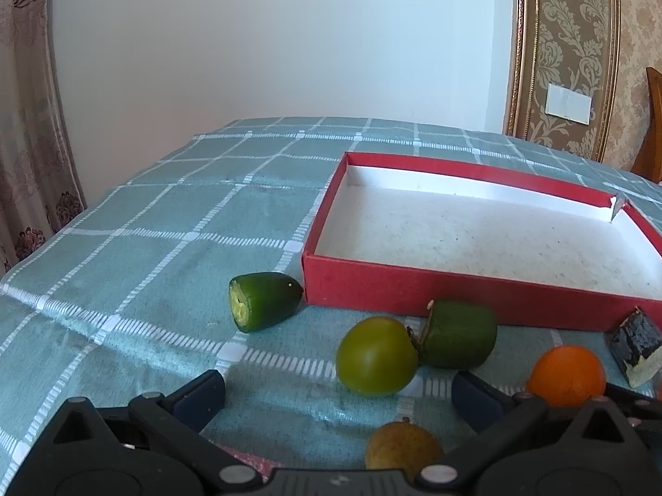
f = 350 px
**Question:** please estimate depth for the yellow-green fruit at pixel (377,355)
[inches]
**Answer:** Its depth is about 5.3 inches.

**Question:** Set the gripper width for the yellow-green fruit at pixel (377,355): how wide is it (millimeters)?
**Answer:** Looks like 34 millimeters.

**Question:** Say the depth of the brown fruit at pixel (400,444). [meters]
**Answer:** Estimated at 0.107 meters.

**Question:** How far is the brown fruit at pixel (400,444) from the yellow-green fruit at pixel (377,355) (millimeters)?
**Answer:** approx 39 millimeters

